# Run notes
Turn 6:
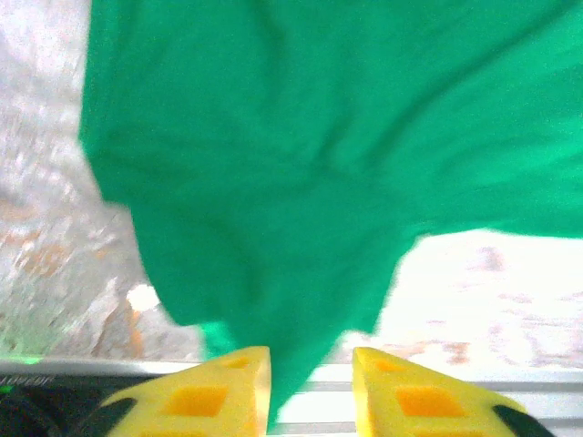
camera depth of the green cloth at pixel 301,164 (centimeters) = 19.7
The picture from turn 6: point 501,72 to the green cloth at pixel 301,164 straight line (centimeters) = 13.8
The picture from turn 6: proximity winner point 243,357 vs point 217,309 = point 243,357
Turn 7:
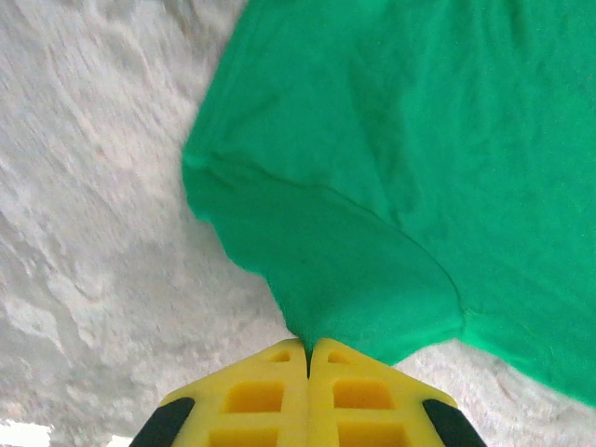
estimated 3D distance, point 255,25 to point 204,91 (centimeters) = 5.3
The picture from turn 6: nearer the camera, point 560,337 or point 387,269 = point 387,269
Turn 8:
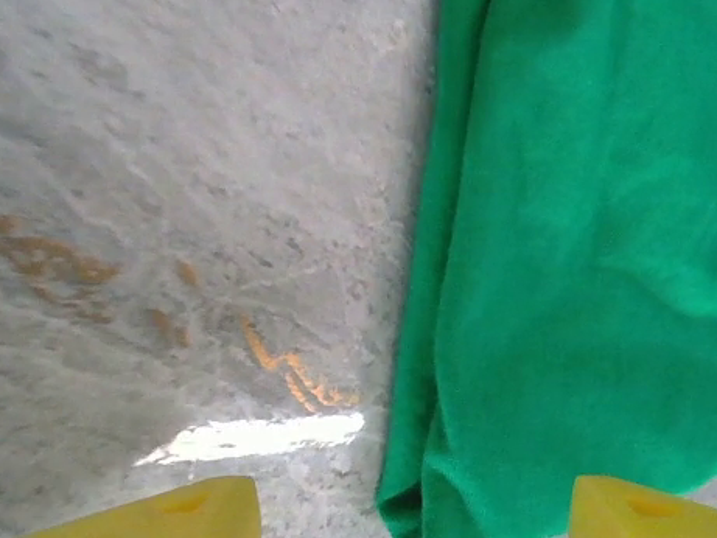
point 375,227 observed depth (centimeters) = 11.8
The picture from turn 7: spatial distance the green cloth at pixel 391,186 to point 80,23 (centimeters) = 19.1
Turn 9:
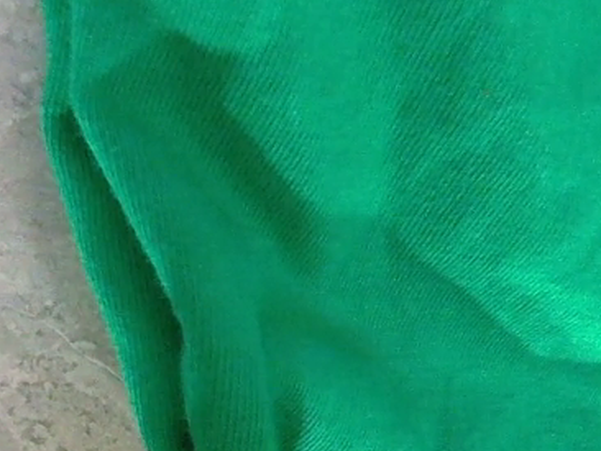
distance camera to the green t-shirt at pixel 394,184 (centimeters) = 9.8
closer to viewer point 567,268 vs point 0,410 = point 0,410
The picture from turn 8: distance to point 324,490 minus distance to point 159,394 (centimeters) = 2.1
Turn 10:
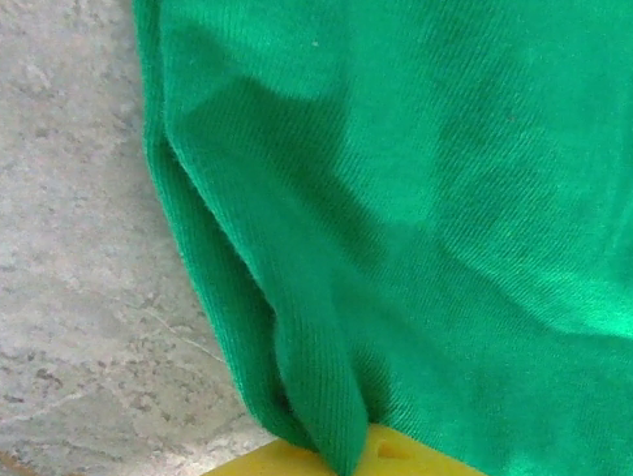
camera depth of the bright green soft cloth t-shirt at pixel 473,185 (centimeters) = 9.5
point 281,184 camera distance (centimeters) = 8.3
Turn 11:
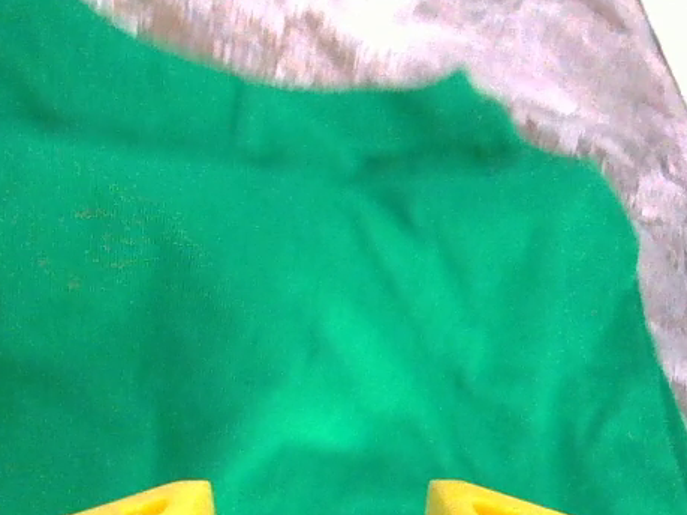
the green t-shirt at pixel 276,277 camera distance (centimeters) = 16.1
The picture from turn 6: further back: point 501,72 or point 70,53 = point 501,72
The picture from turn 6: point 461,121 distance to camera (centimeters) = 21.6
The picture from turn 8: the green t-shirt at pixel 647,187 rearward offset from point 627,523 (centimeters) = 7.3
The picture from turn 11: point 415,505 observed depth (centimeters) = 17.4
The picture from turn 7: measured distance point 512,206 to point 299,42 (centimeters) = 17.2
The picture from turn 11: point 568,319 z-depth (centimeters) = 22.8
